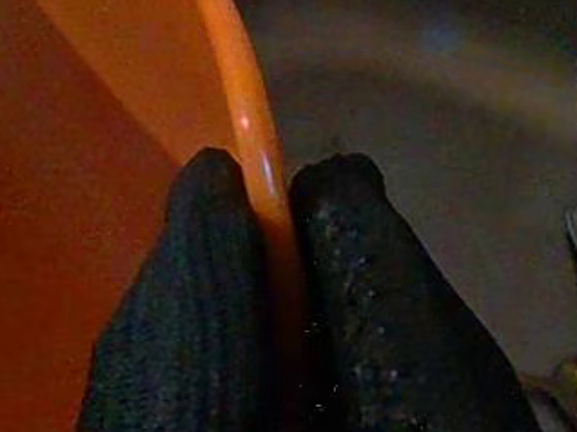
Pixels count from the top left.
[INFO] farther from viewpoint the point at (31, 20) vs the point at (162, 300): The point at (31, 20)
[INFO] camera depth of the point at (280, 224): 8cm
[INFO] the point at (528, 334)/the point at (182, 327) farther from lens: The point at (528, 334)
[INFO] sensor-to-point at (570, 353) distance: 29cm
